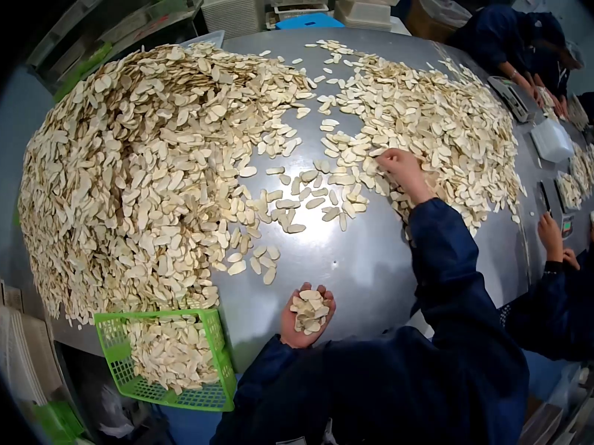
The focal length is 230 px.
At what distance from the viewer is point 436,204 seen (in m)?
0.36

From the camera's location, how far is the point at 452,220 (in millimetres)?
343

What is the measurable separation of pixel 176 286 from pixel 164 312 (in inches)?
3.06

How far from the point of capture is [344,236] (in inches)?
18.46

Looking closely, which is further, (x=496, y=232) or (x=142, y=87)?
(x=496, y=232)

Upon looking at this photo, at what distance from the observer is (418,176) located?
0.38m

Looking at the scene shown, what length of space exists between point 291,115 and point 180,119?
27.4 centimetres

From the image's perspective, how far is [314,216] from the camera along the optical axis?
481mm

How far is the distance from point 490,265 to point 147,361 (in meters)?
0.88

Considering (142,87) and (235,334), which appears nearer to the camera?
(142,87)

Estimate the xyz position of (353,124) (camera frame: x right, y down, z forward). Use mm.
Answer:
(138, -251, 530)

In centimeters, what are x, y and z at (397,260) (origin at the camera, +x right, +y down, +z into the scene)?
(21.2, 7.9, 44.9)

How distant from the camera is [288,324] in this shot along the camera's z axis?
1.293 feet

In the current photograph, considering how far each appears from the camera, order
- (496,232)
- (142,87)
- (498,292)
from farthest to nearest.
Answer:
(496,232), (498,292), (142,87)

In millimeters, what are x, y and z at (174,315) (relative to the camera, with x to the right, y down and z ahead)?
(-265, 189, 406)

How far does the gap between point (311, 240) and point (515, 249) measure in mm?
619

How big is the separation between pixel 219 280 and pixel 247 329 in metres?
0.12

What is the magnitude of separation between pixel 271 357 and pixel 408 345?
0.25 metres

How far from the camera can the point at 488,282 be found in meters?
0.42

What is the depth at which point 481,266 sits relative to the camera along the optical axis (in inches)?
17.04

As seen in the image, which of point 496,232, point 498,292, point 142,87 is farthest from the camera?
point 496,232

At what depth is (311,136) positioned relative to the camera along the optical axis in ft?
1.72

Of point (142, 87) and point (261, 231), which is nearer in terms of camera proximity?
point (142, 87)
